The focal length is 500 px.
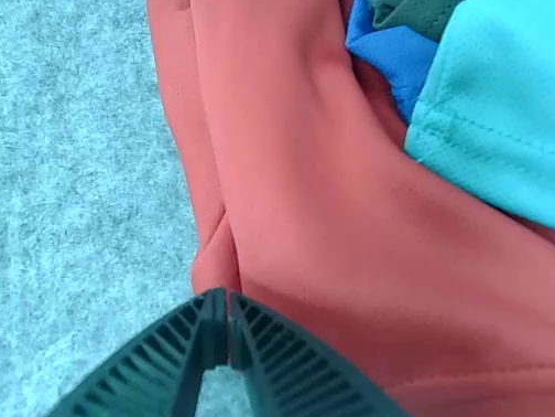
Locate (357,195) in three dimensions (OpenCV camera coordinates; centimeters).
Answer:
(2.0, -0.3, 12.4)

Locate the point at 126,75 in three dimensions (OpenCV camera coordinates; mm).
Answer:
(-55, -49, 181)

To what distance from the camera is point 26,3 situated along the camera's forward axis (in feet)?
0.635

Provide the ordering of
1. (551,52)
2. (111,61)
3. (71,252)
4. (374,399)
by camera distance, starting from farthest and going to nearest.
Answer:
1. (111,61)
2. (71,252)
3. (551,52)
4. (374,399)

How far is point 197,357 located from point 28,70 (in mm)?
138

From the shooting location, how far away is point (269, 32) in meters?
0.145

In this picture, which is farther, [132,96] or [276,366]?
[132,96]

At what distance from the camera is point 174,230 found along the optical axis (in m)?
0.163

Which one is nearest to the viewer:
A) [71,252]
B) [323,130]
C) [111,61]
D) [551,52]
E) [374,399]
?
[374,399]

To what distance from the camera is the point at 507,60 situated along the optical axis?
4.48 inches

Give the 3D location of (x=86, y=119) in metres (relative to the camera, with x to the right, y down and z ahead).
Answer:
(-0.069, -0.032, 0.176)

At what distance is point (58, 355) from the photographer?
0.149 m

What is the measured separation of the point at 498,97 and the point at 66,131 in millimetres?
138

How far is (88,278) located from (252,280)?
0.059m

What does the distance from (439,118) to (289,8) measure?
0.056 meters

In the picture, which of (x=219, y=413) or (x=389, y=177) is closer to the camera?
(x=389, y=177)

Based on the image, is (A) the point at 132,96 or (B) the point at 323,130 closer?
(B) the point at 323,130

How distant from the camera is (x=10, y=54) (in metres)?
0.187

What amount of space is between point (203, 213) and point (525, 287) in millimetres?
91

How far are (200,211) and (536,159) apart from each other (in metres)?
0.093

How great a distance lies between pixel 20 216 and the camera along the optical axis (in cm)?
16.2

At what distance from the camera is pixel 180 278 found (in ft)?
0.519

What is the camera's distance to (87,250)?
0.159 m
